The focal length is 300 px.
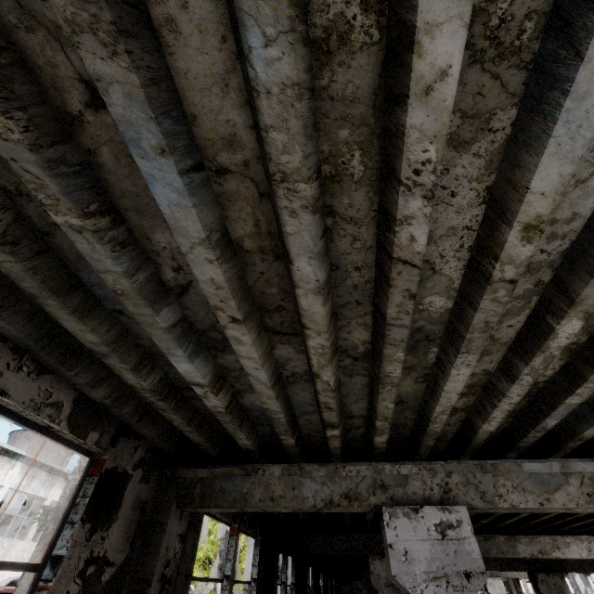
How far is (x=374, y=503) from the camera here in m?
3.22

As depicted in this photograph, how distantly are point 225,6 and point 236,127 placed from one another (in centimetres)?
36

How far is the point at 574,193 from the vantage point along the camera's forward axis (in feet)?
4.62

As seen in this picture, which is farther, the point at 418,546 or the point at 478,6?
the point at 418,546

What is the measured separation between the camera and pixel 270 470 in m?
3.46

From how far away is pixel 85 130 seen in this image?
1.26m

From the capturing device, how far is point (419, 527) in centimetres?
294

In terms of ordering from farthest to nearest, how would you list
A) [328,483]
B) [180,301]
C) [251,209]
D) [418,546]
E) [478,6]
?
[328,483] > [418,546] > [180,301] > [251,209] > [478,6]

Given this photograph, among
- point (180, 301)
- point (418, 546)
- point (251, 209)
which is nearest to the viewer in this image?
point (251, 209)

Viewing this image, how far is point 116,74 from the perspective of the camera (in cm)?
98

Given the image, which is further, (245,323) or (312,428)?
(312,428)

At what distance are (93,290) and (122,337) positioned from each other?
44 centimetres

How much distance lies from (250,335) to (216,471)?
8.11 ft

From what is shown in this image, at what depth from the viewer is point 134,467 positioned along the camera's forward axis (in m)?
3.19

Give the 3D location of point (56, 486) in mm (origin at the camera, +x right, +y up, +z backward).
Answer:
(-19729, -15547, -24328)

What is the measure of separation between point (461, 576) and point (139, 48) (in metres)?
4.23

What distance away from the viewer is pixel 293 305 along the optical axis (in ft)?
6.60

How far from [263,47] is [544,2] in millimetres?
919

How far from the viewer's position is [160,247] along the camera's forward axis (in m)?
1.69

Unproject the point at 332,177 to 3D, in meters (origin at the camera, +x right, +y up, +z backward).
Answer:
(0.17, 0.55, -1.38)

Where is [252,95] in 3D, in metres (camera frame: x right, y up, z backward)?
(-0.15, 0.70, -1.03)

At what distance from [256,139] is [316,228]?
0.46m

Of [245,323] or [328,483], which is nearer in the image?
[245,323]
